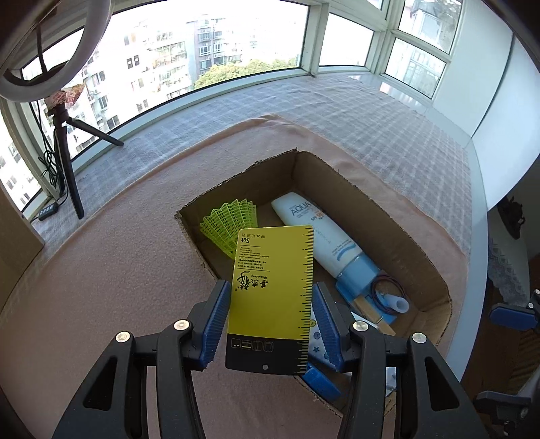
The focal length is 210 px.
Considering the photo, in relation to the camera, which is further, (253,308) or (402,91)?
(402,91)

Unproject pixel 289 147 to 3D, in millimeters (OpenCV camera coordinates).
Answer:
(32, -147, 344)

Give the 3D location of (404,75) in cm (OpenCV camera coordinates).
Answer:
(86.9, -101.4, 85.5)

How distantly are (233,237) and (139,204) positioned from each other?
17.9 cm

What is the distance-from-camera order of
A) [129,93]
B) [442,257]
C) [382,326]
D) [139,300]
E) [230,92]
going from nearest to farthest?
[382,326] < [139,300] < [442,257] < [129,93] < [230,92]

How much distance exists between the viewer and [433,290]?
0.567 ft

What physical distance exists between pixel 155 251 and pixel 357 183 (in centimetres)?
30.8

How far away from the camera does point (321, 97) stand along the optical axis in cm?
50.9

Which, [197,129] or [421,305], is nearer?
[421,305]

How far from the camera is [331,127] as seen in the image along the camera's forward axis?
1.337 ft

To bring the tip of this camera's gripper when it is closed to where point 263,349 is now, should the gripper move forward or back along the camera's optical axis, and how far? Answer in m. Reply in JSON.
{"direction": "back", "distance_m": 0.022}

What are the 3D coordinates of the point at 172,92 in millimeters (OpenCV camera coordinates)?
(-253, -355, 400)

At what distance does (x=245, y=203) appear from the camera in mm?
202

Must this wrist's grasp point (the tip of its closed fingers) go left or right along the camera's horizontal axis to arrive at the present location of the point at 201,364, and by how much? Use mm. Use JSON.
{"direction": "left", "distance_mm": 25}

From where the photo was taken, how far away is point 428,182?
1.145 ft

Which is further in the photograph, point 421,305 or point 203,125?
point 203,125

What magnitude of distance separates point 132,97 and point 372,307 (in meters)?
0.598

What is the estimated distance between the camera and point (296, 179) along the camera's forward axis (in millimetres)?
274

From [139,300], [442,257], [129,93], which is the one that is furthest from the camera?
[129,93]

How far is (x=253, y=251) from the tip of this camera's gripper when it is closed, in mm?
25

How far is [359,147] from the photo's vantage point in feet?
1.235

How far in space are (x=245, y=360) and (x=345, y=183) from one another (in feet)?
0.655

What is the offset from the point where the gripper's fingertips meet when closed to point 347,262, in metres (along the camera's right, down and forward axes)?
(0.075, -0.004, 0.063)

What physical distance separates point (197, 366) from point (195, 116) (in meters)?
0.486

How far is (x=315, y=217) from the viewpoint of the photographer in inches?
8.83

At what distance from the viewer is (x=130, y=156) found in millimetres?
323

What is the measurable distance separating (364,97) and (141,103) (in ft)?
2.308
